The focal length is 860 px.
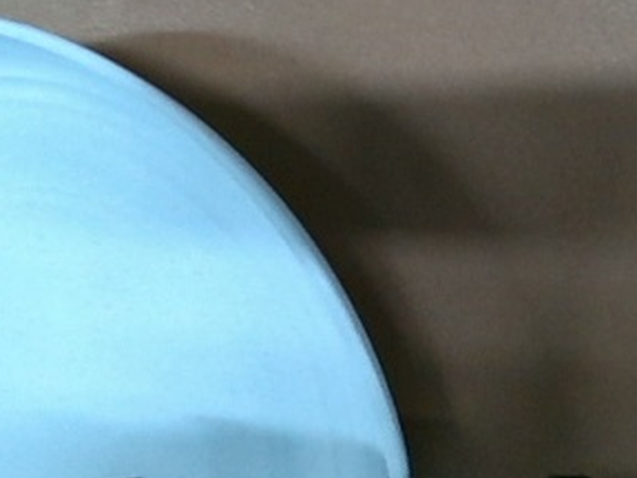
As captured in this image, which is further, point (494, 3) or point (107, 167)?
point (107, 167)

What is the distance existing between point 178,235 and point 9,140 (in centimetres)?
4.9

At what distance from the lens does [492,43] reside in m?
0.161

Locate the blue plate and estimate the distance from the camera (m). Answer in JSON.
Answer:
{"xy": [1, 326], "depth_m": 0.226}

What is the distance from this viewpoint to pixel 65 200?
0.209 metres

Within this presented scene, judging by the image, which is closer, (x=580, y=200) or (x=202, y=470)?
(x=580, y=200)

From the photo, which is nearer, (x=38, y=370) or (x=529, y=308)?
(x=529, y=308)

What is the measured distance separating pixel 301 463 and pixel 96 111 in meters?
0.091

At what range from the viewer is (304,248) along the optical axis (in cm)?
16.6

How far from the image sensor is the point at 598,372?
0.165m

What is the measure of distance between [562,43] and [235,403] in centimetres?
10.8

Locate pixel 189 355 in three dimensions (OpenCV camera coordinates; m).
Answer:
(-0.029, 0.027, 0.203)

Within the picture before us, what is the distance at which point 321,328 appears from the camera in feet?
0.607

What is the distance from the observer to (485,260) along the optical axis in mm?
170

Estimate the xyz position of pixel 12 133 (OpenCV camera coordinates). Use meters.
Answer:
(-0.072, -0.025, 0.209)

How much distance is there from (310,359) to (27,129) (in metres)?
0.086

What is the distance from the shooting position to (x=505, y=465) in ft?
0.581

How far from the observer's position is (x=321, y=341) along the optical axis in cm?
18.6
